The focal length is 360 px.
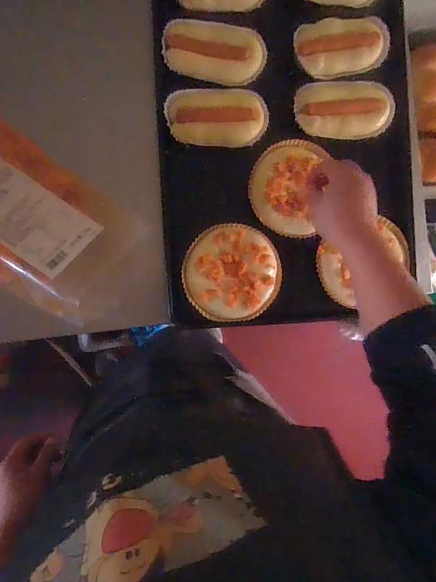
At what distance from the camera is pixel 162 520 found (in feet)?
0.79

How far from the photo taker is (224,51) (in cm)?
55.8

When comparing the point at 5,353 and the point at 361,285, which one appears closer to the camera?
the point at 361,285

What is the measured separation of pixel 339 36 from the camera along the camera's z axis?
1.964 feet

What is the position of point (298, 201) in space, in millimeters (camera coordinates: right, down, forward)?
(125, -139, 576)

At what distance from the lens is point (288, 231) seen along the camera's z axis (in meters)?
0.58

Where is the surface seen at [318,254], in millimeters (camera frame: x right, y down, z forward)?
(161, -58, 592)

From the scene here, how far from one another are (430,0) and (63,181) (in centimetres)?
81.6

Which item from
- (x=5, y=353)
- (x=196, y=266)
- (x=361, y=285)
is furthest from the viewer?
(x=5, y=353)

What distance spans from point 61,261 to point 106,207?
17.2 cm

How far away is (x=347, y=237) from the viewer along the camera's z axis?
46.7cm

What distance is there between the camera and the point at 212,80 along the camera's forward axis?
0.58 meters

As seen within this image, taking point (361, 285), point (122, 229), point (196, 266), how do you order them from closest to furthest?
point (361, 285) < point (196, 266) < point (122, 229)

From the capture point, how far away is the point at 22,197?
494 millimetres

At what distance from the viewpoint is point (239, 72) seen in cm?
57.5

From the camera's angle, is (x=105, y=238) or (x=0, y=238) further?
(x=105, y=238)

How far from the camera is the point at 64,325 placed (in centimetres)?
49.4

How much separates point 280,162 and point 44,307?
41.1 centimetres

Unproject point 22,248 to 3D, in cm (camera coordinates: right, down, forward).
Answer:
(-25.4, -5.5, 46.6)

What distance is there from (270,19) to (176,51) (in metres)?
0.29

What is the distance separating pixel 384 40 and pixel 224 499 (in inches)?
27.57

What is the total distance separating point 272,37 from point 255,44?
22.5 cm

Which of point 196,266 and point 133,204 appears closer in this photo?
point 196,266
